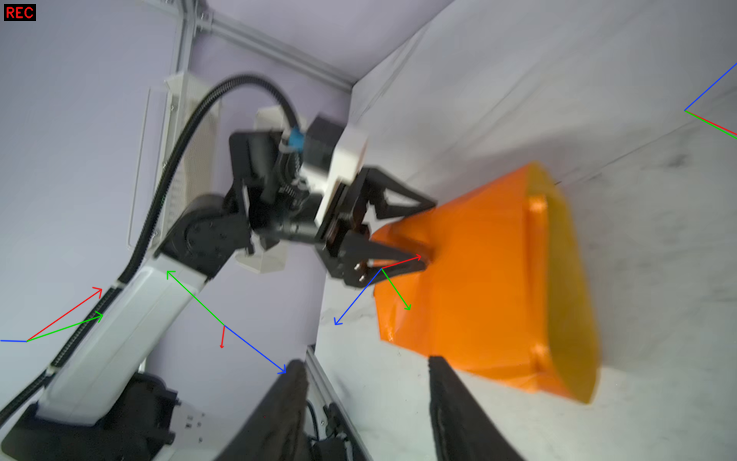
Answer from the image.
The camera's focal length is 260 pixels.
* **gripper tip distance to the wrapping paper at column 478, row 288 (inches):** 5.5
